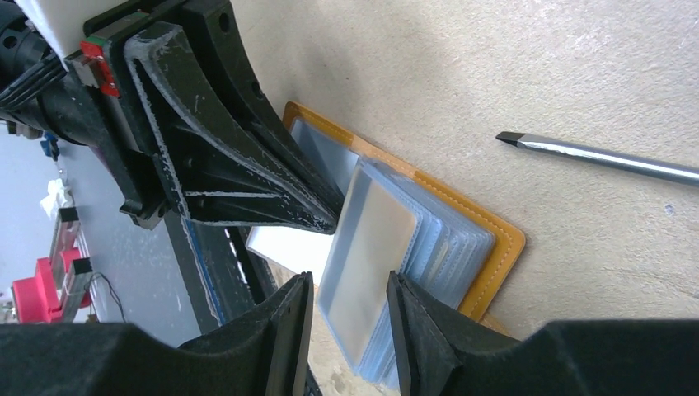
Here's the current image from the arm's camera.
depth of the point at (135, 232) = 45.8 centimeters
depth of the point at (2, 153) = 208.0 centimeters
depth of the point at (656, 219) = 11.5 centimeters
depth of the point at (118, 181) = 16.5 centimeters
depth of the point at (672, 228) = 11.3 centimeters
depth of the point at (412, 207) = 15.0 centimeters
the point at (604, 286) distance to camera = 12.7 centimeters
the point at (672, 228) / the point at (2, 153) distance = 295.1 centimeters
